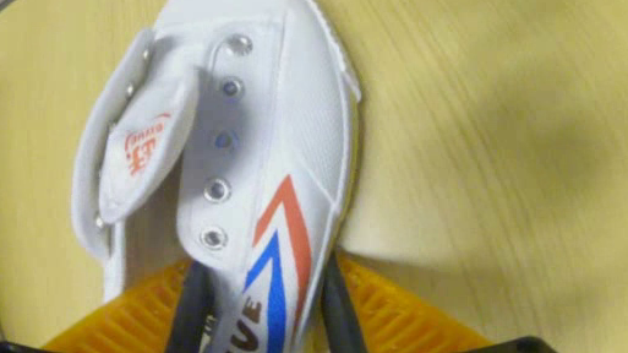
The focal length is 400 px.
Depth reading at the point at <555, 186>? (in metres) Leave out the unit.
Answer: 0.14
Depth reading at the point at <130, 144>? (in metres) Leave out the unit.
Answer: 0.10
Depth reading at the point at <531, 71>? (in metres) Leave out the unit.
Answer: 0.15
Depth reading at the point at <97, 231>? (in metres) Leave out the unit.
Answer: 0.11
